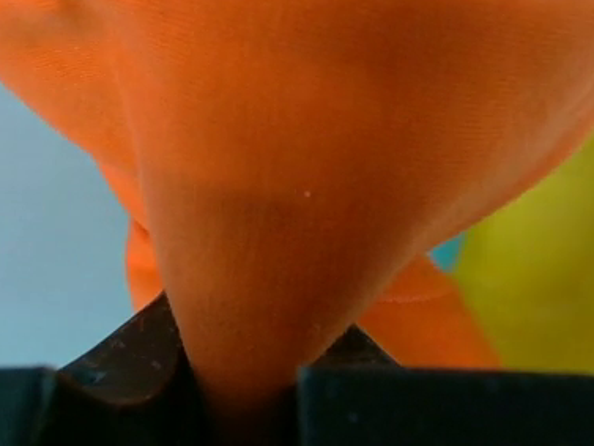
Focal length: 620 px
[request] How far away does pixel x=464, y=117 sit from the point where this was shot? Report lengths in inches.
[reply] Roughly 3.1 inches.
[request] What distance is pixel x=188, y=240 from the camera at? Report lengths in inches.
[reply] Roughly 3.2 inches.
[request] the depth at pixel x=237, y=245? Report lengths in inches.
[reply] Roughly 3.1 inches.
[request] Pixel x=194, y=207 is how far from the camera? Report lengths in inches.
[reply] Roughly 3.1 inches.
